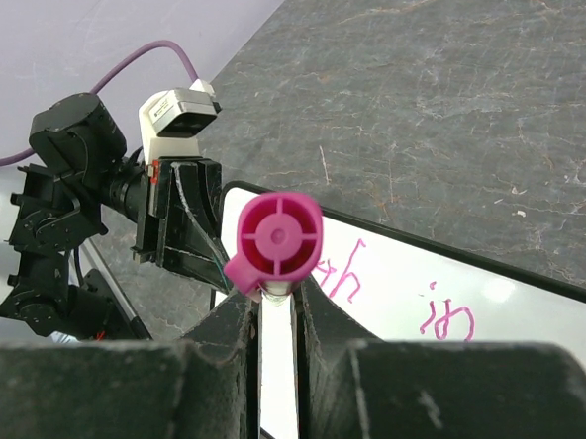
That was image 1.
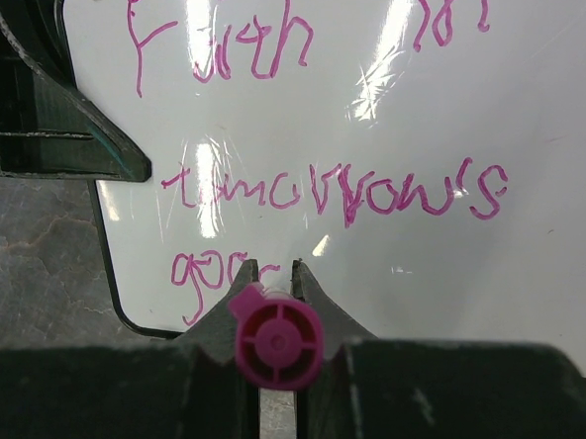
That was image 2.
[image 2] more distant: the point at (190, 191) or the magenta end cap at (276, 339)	The point at (190, 191)
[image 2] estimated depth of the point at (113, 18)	19.8 cm
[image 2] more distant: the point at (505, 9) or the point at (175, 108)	The point at (175, 108)
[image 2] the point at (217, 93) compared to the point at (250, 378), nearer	The point at (250, 378)
